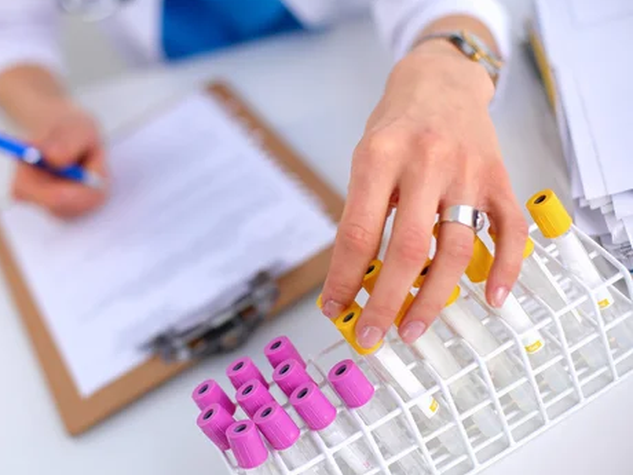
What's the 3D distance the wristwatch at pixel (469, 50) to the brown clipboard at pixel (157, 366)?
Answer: 30.8 cm
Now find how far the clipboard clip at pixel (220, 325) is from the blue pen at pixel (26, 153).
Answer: 27.0 cm
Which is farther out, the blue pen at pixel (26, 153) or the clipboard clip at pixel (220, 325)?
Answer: the blue pen
